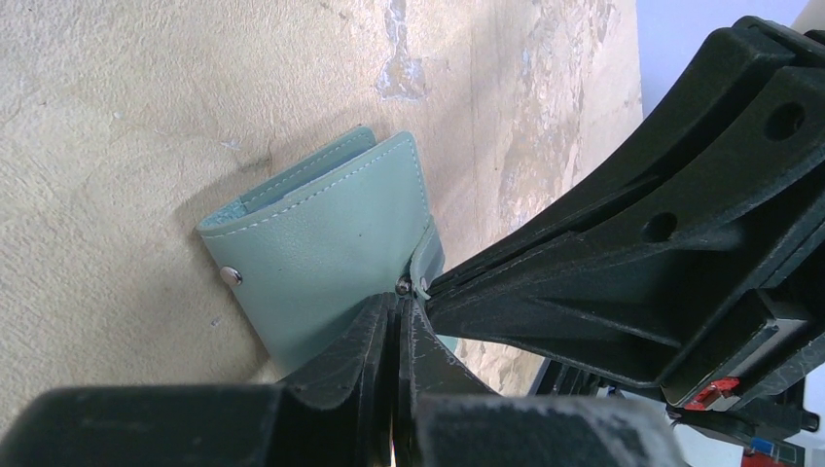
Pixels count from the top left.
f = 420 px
Q1. The small grey-green card holder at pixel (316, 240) sits on which side of the fingers, left or right?
A1. left

